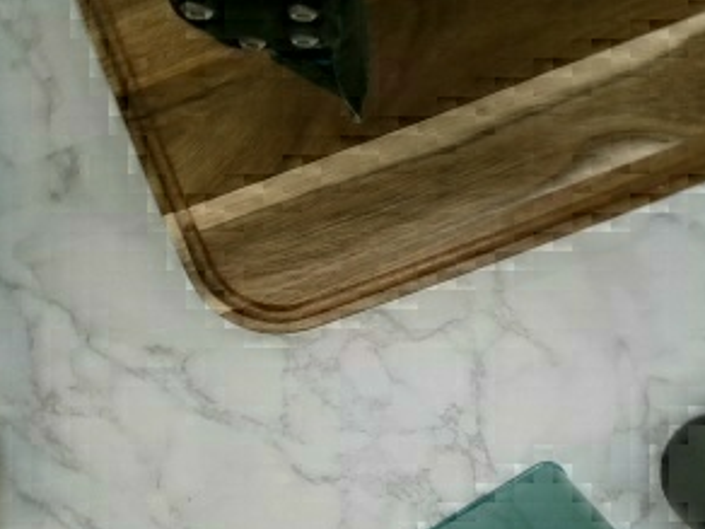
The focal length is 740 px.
Operator: Depth estimate for the point at (293, 300), please.
[a] 150.6 cm
[b] 80.1 cm
[c] 42.6 cm
[d] 22.7 cm
Robot: [c]
Operator: Could you estimate how far the point at (112, 78) is from the camera?
[a] 12.0 cm
[b] 43.1 cm
[c] 22.8 cm
Robot: [b]
Operator: I'm checking: the point at (107, 90) further than 20 cm from the camera?
[a] Yes
[b] No
Robot: [a]
Operator: Tell me how far into the scene the point at (305, 148) sits, measured from the camera.
[a] 42.4 cm
[b] 29.1 cm
Robot: [a]
Operator: The point at (694, 295) is how far from the camera?
[a] 42.8 cm
[b] 28.4 cm
Robot: [a]
